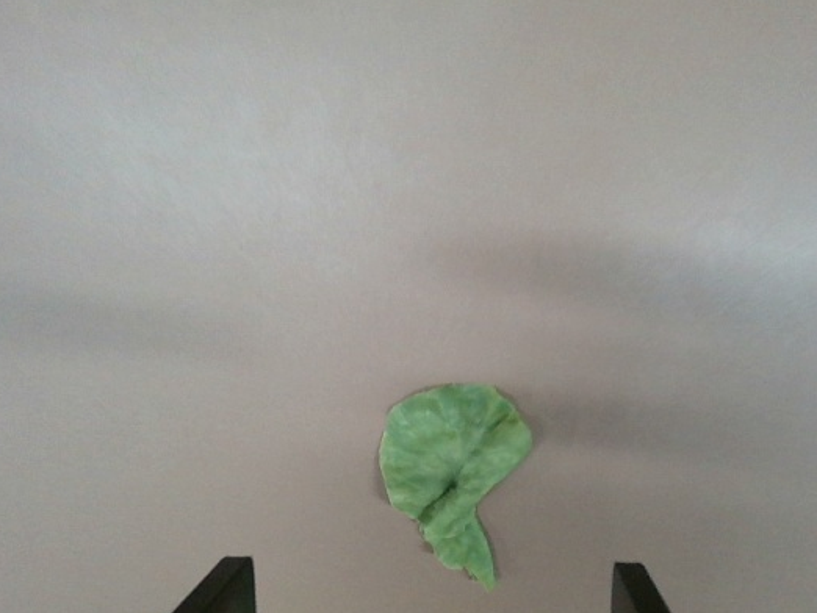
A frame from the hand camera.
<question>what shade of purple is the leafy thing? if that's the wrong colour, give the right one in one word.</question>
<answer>green</answer>
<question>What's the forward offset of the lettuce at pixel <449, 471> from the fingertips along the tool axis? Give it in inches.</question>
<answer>9.8 inches</answer>
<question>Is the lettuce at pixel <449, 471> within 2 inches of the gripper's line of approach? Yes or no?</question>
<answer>yes</answer>
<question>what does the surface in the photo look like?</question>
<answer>it's a plain, greyish surface with a soft sheen.</answer>
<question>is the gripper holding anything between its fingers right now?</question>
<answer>no, the fingers are apart with nothing gripped between them.</answer>
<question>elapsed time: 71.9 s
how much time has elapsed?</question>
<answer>71.9 seconds</answer>
